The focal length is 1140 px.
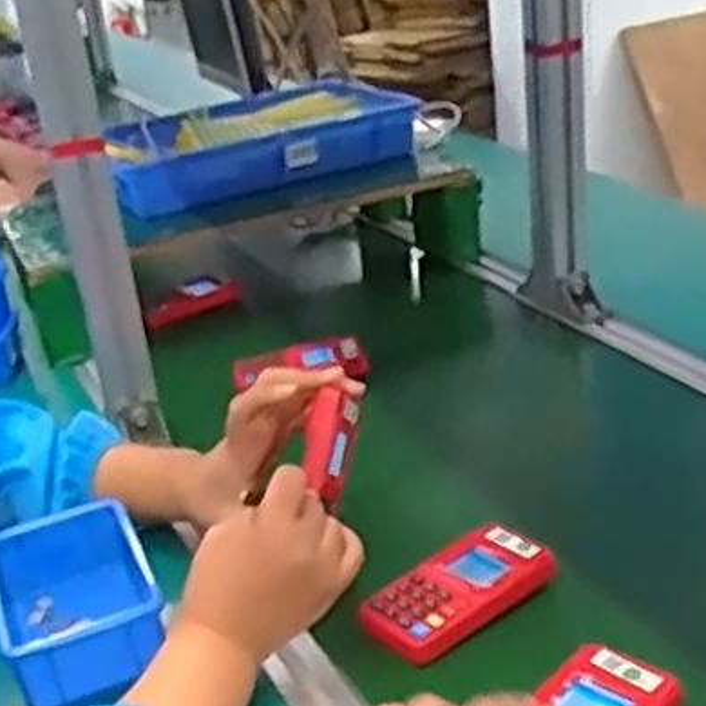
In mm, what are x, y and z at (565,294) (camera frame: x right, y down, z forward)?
(204, -56, 1097)

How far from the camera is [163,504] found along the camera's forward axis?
80.5 centimetres

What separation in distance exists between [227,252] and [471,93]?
4.343 feet

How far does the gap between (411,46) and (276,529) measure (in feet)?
7.22

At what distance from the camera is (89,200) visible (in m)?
0.88

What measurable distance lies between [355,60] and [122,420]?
197.8cm

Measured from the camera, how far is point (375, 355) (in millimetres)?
1194

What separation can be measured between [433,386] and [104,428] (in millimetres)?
376

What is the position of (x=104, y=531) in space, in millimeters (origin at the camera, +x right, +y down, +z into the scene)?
(-172, 123, 784)

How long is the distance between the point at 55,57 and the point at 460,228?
0.54 meters

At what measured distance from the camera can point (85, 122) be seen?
2.884 feet

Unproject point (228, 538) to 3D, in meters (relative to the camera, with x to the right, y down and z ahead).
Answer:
(-0.071, 0.106, 0.645)

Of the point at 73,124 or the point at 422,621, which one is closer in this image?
the point at 422,621

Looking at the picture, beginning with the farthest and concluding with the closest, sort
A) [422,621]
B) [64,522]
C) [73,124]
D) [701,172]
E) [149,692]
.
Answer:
[701,172] → [73,124] → [64,522] → [422,621] → [149,692]

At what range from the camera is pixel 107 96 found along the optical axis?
252.6 cm

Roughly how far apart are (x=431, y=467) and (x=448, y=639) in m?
0.31

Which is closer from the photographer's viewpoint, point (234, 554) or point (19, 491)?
point (234, 554)

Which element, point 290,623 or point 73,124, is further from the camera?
point 73,124

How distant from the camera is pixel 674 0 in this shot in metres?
2.31

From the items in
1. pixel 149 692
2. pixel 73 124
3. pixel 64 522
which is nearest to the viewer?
pixel 149 692

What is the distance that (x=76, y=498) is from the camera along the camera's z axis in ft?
2.64

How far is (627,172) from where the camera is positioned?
238.7cm

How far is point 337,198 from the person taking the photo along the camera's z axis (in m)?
1.30
